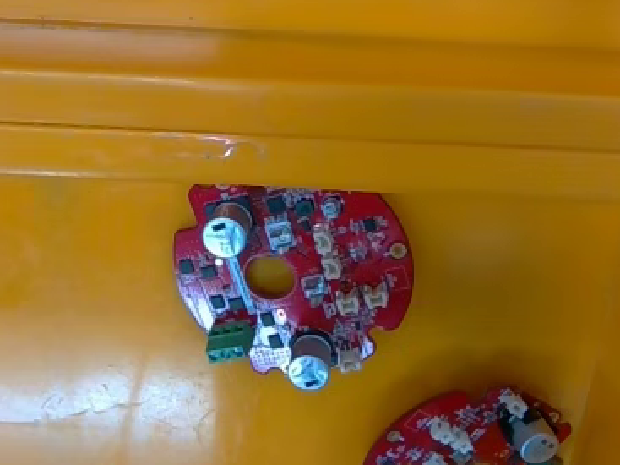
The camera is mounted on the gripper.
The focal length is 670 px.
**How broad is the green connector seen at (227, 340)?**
0.017 m

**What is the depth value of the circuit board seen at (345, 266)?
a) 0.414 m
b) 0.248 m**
b

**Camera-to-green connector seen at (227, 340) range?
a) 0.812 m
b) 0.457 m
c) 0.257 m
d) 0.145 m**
c

